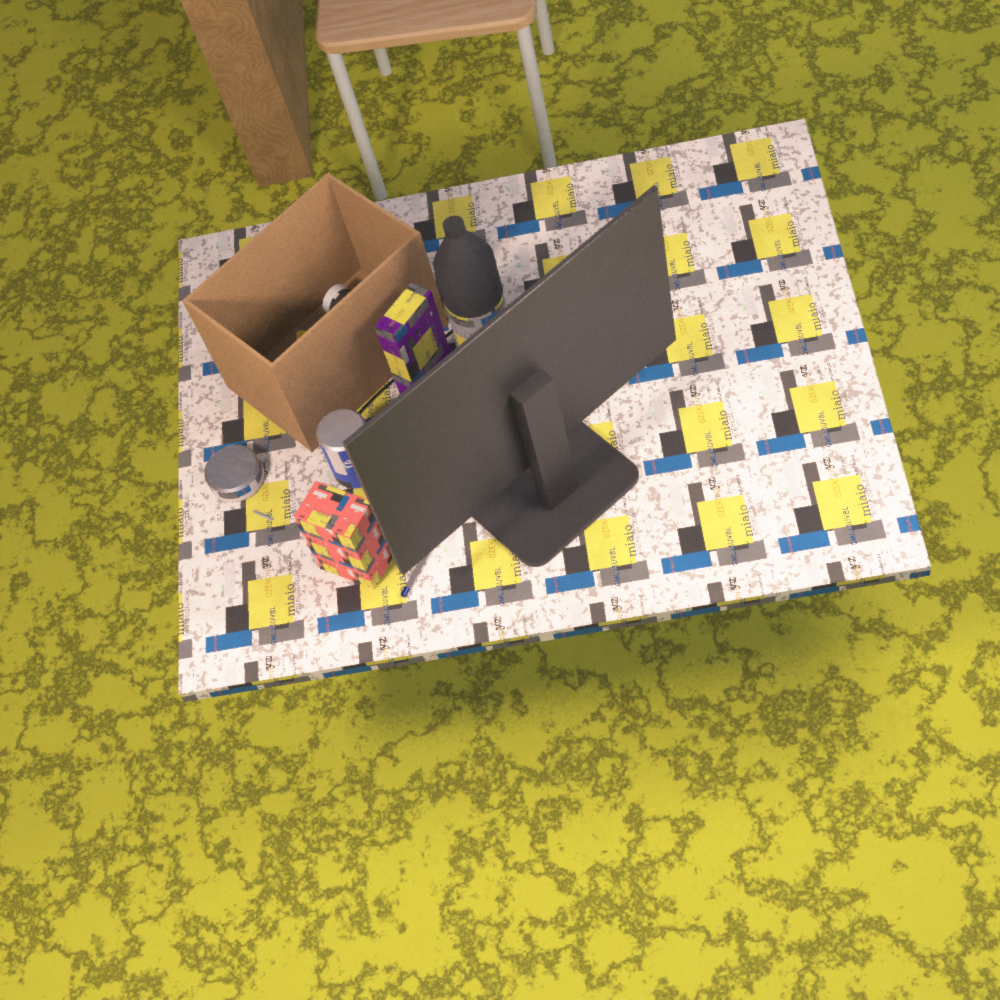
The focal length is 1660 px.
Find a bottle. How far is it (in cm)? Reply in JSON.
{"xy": [467, 279], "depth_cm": 232.9}
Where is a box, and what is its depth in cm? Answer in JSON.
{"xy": [412, 336], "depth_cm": 239.6}
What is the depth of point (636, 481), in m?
2.38
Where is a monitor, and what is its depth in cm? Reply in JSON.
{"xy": [525, 406], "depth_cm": 215.8}
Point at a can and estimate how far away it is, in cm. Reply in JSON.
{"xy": [234, 473], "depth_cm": 247.2}
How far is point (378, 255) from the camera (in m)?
2.58
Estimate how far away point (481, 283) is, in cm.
234.2
